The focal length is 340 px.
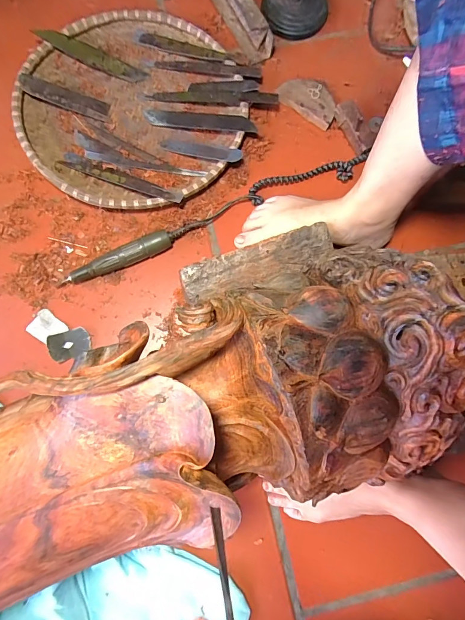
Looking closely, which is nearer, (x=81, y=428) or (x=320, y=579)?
(x=81, y=428)

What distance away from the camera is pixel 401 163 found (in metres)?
0.358

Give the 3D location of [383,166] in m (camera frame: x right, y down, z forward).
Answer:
(0.159, -0.152, 0.369)

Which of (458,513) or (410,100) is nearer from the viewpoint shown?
(458,513)

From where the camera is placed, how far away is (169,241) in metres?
0.474

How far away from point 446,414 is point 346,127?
1.441 feet

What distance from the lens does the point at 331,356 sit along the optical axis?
249mm

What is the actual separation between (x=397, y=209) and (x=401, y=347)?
22.4 cm

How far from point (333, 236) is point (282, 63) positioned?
0.321 meters

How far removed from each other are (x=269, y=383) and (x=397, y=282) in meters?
0.128

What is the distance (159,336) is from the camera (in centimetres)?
46.2

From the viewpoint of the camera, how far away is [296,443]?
251mm

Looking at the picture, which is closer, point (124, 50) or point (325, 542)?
point (325, 542)

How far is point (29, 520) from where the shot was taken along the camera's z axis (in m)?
0.226

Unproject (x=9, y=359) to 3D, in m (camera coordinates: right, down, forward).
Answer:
(-0.299, 0.067, 0.444)

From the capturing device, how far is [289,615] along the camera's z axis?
39.3 centimetres

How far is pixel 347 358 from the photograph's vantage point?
0.814ft

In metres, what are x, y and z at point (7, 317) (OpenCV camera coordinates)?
(-0.310, 0.011, 0.457)

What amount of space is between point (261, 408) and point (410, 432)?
130 mm

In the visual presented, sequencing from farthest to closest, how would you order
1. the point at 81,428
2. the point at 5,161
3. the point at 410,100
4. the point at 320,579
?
the point at 5,161, the point at 320,579, the point at 410,100, the point at 81,428

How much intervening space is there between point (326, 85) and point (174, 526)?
63.7 centimetres

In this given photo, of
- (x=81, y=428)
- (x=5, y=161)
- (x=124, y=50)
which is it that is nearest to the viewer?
(x=81, y=428)

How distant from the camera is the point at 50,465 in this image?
0.231m
